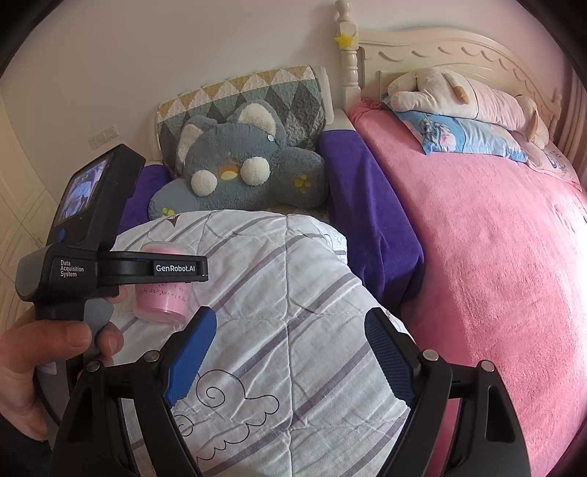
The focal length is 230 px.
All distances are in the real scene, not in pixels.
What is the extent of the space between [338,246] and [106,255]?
1.000 feet

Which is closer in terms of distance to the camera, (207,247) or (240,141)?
(207,247)

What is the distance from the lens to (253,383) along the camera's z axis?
0.17 m

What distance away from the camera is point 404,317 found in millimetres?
492

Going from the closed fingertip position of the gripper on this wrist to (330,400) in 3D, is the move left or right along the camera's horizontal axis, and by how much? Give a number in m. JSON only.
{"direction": "right", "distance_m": 0.032}

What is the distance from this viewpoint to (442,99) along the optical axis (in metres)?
0.54

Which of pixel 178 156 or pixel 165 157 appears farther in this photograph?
pixel 165 157

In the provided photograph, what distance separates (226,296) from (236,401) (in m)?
0.10

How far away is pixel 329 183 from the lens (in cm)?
58.5

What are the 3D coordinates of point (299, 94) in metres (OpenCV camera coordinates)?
(0.038, -0.571, 0.674)

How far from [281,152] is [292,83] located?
0.983 ft

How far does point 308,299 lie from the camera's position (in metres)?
0.20

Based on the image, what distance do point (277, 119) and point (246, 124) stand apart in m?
0.11

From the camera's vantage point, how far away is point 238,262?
0.791ft

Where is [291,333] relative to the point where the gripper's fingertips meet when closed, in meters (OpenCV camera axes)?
(0.002, 0.035, 0.059)

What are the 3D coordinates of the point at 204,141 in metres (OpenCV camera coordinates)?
(-0.284, -0.375, 0.665)

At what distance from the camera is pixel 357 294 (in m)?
0.21

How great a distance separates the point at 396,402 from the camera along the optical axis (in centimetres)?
13.9

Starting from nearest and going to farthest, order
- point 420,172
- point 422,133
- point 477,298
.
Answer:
point 477,298
point 420,172
point 422,133

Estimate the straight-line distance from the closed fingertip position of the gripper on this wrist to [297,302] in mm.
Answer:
77

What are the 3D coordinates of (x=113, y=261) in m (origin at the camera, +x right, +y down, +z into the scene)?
(-0.100, 0.005, 0.101)

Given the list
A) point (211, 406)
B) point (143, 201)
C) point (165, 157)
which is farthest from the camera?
point (165, 157)

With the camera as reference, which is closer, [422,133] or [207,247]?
[207,247]

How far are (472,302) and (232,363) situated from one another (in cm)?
41.4

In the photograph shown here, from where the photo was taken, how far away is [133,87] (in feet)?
2.23

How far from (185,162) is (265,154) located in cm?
29.6

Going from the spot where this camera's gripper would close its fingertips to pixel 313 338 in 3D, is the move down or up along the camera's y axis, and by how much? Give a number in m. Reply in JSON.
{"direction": "down", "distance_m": 0.038}
